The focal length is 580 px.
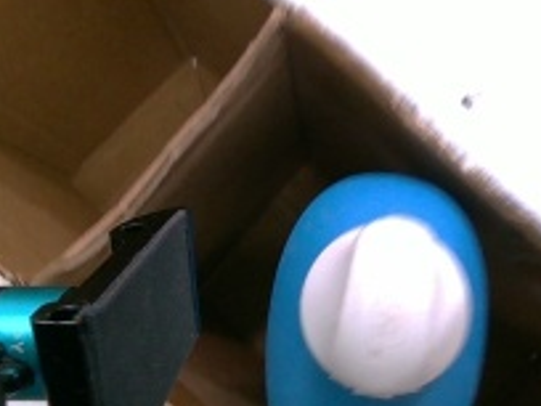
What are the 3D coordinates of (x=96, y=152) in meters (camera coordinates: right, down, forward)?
(-0.091, -0.027, 0.325)

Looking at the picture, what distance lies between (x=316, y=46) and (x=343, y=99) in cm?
2.7

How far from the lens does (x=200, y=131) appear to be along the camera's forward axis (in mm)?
152

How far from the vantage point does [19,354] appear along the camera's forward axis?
0.078 metres

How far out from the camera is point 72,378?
0.234 feet

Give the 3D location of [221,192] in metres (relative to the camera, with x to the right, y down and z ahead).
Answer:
(-0.017, -0.004, 0.212)

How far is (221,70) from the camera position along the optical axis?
12.29 inches

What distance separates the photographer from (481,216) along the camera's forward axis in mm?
175

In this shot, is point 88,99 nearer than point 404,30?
Yes

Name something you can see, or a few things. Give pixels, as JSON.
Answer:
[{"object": "blue bottle", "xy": [377, 351]}, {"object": "white cap", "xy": [388, 303]}]

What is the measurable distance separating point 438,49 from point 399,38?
23 millimetres

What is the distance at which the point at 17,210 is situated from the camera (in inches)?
7.92

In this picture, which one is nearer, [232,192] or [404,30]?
[232,192]

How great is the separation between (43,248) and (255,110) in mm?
78

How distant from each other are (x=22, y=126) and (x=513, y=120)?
242 millimetres

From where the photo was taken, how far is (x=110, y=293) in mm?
75

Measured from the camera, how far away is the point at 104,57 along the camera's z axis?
27.8cm

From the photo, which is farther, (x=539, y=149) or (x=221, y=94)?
(x=539, y=149)
